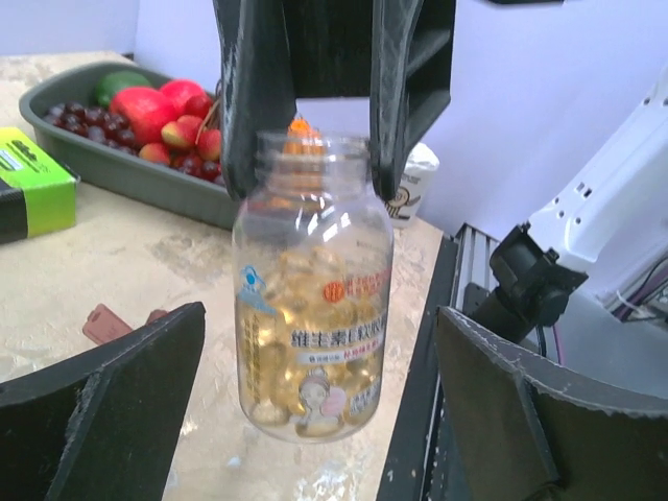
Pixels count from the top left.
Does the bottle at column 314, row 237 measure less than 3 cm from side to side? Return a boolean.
false
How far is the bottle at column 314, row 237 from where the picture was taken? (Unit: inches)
~4.3 in
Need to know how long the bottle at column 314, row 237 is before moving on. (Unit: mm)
~91 mm
